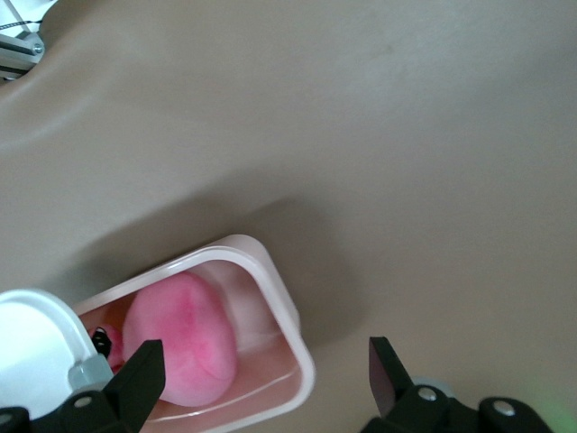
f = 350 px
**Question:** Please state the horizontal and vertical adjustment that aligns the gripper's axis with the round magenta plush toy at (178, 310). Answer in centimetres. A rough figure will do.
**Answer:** Aligning the claw with the round magenta plush toy at (178, 310) in the gripper frame takes 13 cm to the left and 9 cm down.

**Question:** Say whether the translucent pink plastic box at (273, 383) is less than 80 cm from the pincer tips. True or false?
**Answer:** true

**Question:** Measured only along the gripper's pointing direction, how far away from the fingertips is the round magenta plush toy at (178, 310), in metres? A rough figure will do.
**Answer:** Looks like 0.26 m.

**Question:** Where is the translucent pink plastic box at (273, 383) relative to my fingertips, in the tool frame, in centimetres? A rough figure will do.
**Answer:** Move 1 cm to the left, 20 cm down and 28 cm forward.

